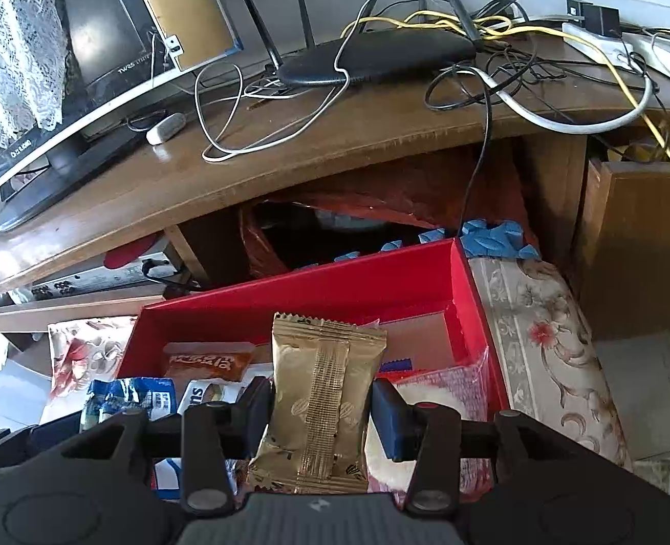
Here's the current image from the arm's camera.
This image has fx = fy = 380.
> I want to know how far the surface at column 210, row 196 is from the camera. Reply in plain English.
Roughly 30.2 cm from the viewpoint.
> In this image, is the surface at column 432, row 87 over 60 cm away from the camera?
No.
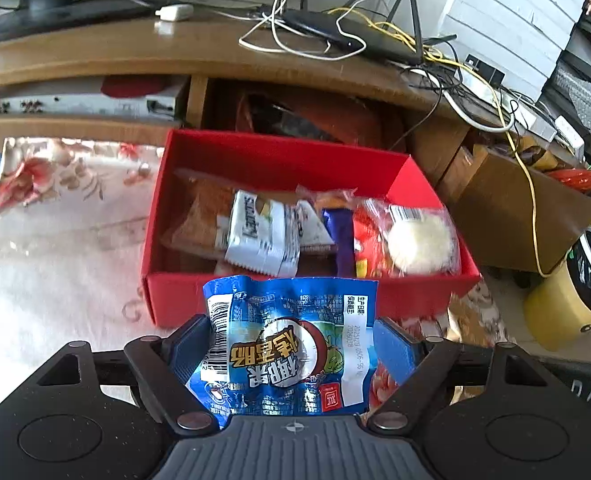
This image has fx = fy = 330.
> I want to know how far the surface at column 90, row 379 is from the camera. Reply in plain English.
Roughly 6.7 cm from the viewpoint.
> In this image, is the surface at column 453, row 158 over 30 cm away from the camera?
Yes.
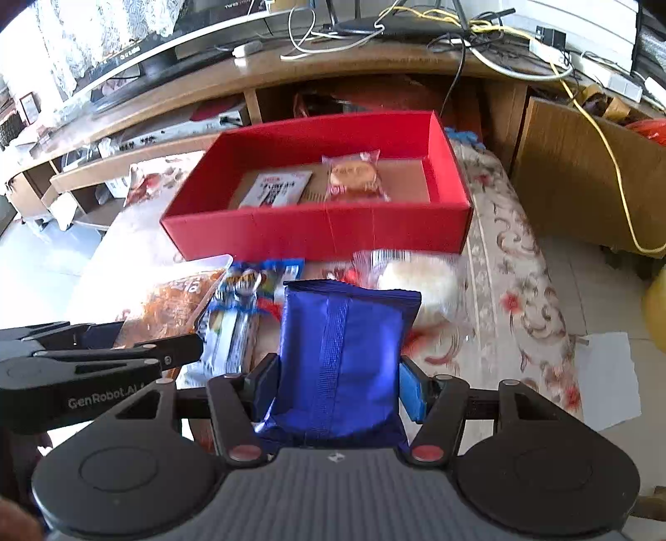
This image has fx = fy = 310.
> I want to know how far the surface at column 468, row 96 is from the camera. Reply in plain English.
Roughly 48.3 cm from the viewpoint.
> In this image, is the surface at column 184, row 249 over 16 cm away from the camera?
Yes.
